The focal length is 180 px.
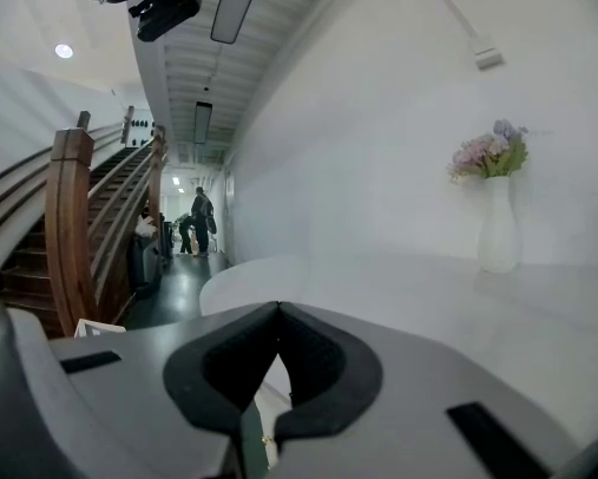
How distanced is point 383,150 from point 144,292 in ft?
8.131

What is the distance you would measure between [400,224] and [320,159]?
22.59 inches

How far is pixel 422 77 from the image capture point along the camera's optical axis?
1.330 feet

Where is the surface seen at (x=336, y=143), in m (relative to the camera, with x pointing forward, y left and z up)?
(0.814, -0.199, 0.478)

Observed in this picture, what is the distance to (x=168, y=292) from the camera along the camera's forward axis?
189.3cm

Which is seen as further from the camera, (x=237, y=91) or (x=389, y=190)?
(x=237, y=91)

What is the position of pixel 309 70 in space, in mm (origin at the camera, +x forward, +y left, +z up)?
(894, -101, 1132)

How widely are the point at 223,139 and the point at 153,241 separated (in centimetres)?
242.4

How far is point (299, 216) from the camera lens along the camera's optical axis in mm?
1173

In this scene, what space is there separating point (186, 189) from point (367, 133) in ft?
14.930

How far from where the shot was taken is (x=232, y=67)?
1391 millimetres

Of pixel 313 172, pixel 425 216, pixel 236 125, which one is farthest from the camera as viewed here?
pixel 236 125

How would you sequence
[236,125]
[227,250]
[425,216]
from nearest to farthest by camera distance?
[425,216], [236,125], [227,250]

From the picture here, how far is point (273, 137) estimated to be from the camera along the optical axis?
1445mm

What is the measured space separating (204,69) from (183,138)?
6.616 ft

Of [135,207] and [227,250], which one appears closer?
[135,207]

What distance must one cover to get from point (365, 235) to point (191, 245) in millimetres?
4412

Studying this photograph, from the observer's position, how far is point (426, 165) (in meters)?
0.489

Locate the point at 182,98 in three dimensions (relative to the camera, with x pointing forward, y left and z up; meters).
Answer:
(1.727, 1.631, 1.963)

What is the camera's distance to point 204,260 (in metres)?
3.578

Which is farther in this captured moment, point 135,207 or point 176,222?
point 176,222

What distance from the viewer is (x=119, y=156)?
2.530m

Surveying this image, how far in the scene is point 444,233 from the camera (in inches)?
18.62
